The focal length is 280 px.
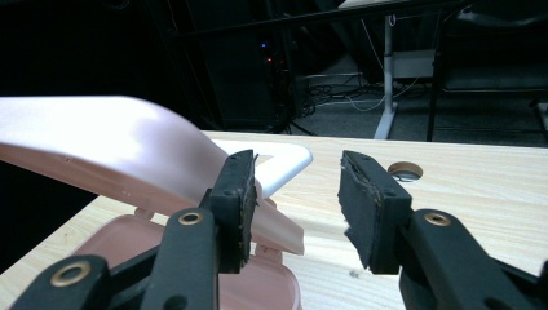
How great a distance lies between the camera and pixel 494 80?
101.6 cm

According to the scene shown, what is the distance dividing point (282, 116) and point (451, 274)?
1.769 metres

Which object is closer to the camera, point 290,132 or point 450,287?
point 450,287

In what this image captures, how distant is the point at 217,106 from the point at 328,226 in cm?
146.2

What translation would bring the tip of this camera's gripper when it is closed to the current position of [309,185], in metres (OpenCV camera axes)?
(0.049, 0.043, 0.337)

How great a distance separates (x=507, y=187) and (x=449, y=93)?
2.789ft

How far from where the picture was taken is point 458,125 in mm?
1518

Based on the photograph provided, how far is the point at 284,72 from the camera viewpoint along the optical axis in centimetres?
164.5

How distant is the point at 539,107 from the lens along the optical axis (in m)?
1.439

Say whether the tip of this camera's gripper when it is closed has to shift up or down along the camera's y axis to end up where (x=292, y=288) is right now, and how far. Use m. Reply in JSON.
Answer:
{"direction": "down", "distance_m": 0.082}

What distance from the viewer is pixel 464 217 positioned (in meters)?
0.341

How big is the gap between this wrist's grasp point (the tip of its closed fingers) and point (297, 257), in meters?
0.263

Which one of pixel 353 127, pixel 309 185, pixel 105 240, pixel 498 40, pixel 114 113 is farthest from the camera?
pixel 353 127

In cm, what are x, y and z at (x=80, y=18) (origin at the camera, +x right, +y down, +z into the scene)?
(-56.7, -40.0, 82.0)

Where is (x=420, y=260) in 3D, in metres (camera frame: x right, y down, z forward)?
(0.033, 0.023, 0.062)

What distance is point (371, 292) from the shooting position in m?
0.292

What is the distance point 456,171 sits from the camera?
1.335ft

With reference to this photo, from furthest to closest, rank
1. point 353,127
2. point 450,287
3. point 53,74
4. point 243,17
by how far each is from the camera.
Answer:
point 353,127 → point 243,17 → point 53,74 → point 450,287

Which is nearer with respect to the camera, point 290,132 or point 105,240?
point 105,240

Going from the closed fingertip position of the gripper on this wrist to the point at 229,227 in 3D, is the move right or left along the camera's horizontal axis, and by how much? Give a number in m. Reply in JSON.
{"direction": "left", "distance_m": 0.020}

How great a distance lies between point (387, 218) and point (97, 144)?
0.268 ft

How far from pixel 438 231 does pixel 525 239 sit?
1.127ft

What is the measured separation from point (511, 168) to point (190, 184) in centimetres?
46.6

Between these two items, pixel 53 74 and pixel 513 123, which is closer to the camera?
pixel 53 74

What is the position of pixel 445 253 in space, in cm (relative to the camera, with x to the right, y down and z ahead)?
(3.5, 2.0, 5.7)

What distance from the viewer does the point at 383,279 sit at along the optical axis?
30.0cm

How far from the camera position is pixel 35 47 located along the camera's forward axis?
724 mm
